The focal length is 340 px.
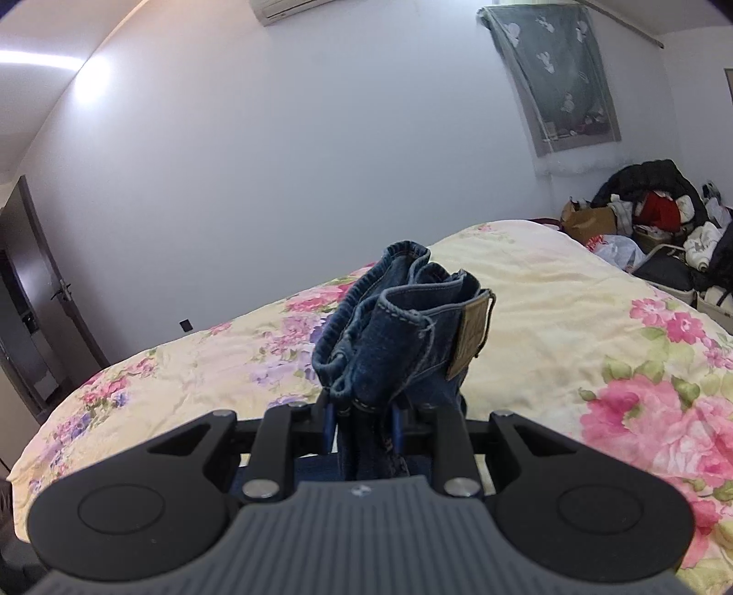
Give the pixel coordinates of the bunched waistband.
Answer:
[403, 330]

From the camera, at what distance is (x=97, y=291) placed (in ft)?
6.661

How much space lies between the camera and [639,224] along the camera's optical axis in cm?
147.8

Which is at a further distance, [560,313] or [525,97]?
[525,97]

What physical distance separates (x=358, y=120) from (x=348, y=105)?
4.14 inches

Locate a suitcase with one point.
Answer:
(655, 238)

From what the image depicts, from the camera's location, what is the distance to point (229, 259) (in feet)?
6.425

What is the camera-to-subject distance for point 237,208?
6.042ft

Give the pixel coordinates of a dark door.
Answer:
[27,293]

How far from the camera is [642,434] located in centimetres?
24.5

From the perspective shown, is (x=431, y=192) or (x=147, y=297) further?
(x=147, y=297)

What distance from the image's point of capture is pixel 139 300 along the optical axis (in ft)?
6.767

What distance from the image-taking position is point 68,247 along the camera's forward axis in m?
1.889

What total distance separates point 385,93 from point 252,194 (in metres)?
0.942

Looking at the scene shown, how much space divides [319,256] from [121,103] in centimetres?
173.9

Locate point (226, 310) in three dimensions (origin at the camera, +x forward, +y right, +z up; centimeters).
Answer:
(209.0, -86.8, -1.1)

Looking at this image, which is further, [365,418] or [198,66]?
[198,66]

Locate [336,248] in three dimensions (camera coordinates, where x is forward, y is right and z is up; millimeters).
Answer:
(1939, -143, 340)

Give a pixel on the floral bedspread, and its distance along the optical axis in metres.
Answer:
(572, 320), 0.429 metres

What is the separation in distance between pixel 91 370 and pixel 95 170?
1.496 meters

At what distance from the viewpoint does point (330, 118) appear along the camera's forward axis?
167.1cm
